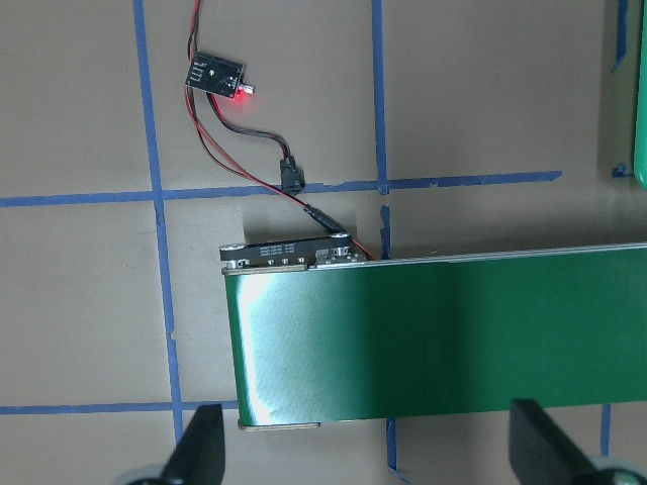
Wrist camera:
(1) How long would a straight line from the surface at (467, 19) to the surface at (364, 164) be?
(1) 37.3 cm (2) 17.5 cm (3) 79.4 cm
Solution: (2) 17.5 cm
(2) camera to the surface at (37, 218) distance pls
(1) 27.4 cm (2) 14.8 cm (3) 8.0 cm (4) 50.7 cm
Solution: (4) 50.7 cm
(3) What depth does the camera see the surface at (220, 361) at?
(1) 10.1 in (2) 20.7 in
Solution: (2) 20.7 in
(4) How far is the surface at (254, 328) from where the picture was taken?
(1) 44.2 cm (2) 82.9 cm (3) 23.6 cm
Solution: (1) 44.2 cm
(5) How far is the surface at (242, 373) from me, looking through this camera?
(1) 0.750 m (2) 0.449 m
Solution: (2) 0.449 m
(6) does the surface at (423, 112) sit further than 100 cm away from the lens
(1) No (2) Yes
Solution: (1) No
